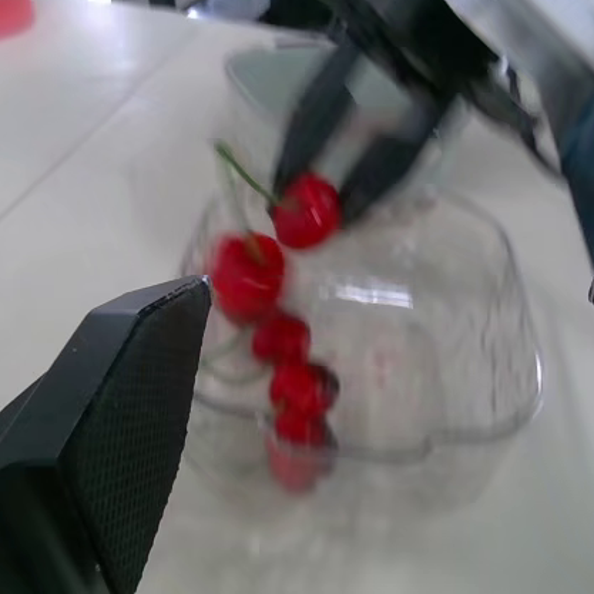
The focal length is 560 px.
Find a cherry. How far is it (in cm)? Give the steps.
Position in the image: (308, 212)
Edges: (285, 193), (329, 237)
Apparent span = √((329 − 285)² + (237 − 193)²) = 62 px
Physical span ≈ 2.8 cm
Distance from the camera = focal length × physical span ÷ apparent span = 560 × 2.8 ÷ 62 = 25.3 cm
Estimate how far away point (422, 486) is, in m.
0.244
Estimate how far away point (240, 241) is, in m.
0.281
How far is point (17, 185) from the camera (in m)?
0.379
